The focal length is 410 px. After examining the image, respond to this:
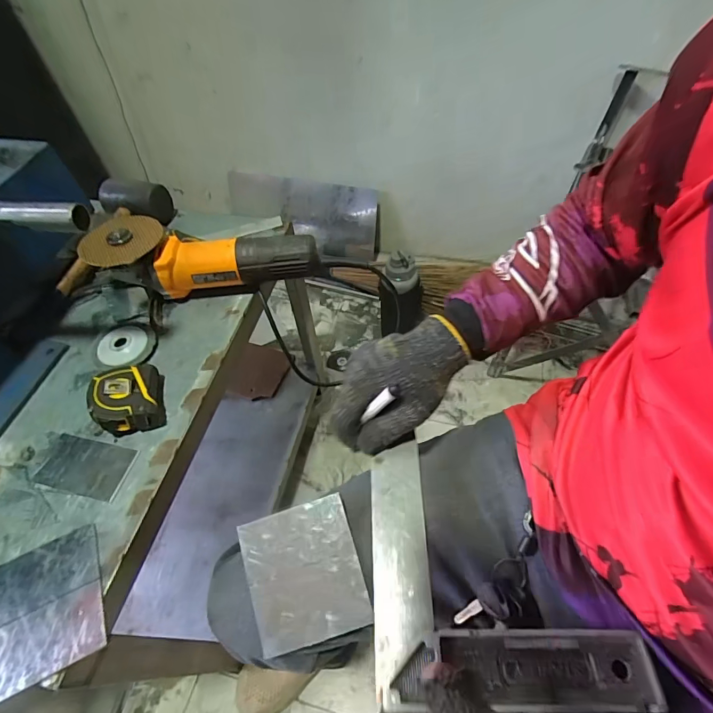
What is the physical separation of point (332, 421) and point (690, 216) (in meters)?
0.284

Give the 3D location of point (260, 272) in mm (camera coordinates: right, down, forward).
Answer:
(-126, -110, 542)

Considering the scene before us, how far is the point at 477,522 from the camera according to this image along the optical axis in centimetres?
38.1

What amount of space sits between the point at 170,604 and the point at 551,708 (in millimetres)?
631

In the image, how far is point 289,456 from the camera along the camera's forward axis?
33.02 inches

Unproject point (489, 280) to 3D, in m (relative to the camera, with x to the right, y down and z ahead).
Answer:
(0.125, -0.072, 0.389)

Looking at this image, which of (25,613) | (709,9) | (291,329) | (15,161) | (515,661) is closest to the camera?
(515,661)

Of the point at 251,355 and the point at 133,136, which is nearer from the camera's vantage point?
the point at 251,355

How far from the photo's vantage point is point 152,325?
1.757 feet

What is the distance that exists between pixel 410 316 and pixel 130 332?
30.08 inches

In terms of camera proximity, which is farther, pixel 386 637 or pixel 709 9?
pixel 709 9

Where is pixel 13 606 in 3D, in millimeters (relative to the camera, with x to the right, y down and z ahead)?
(-298, 217, 358)

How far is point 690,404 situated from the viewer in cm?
24.2

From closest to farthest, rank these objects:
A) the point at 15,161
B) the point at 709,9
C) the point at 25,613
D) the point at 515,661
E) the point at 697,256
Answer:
the point at 697,256 → the point at 515,661 → the point at 25,613 → the point at 15,161 → the point at 709,9

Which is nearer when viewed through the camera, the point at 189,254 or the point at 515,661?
the point at 515,661

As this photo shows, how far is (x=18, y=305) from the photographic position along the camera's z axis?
557 millimetres

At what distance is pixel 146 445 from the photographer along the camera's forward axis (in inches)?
17.65

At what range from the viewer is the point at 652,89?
2.689 feet

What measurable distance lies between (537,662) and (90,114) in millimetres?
1577

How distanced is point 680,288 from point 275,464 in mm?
729

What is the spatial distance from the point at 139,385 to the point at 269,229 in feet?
1.057

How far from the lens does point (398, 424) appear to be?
0.362 metres

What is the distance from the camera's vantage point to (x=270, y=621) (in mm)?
358
